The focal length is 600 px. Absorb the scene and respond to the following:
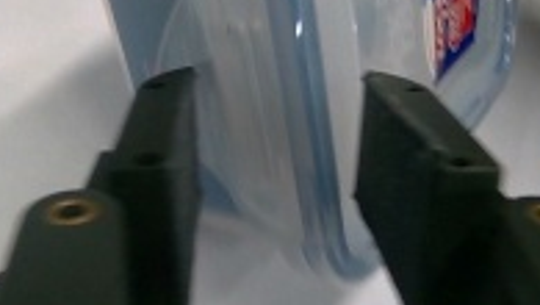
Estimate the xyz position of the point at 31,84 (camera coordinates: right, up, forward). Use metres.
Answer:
(-0.056, 0.016, 0.137)

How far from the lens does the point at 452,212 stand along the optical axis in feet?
0.261

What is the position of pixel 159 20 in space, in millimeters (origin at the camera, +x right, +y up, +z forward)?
(-22, 26, 118)

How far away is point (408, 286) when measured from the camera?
0.089 metres

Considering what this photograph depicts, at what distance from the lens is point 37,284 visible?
0.199ft

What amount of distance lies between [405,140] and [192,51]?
4.6 cm

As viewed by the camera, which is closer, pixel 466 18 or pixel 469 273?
pixel 469 273

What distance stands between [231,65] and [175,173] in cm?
3.3

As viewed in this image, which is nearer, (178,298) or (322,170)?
(178,298)

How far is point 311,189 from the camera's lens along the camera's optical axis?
0.108 m

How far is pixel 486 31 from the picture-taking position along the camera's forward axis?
0.174 m

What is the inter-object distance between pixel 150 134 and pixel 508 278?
0.050 metres

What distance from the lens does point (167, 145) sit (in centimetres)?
8.3

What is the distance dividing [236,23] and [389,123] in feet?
0.101

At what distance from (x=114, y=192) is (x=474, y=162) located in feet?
0.154

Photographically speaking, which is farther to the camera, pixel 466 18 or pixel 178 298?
pixel 466 18

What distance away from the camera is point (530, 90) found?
272 millimetres

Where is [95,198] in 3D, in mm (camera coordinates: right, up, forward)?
(-22, -6, 75)

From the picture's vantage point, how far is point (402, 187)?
0.293ft

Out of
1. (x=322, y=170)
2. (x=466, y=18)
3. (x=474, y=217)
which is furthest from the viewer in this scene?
(x=466, y=18)

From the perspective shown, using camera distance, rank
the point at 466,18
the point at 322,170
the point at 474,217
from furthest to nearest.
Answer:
the point at 466,18, the point at 322,170, the point at 474,217

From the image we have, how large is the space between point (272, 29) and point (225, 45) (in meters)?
0.011

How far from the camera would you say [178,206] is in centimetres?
8.1
